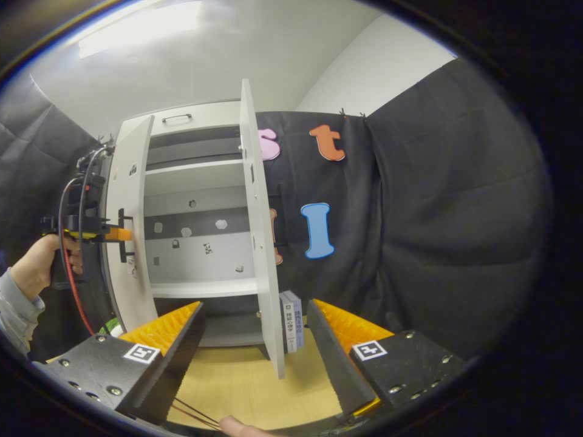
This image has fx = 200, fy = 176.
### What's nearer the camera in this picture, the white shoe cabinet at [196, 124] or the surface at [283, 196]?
white shoe cabinet at [196, 124]

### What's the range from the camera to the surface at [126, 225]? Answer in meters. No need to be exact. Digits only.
0.32

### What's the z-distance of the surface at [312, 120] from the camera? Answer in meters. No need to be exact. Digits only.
1.05

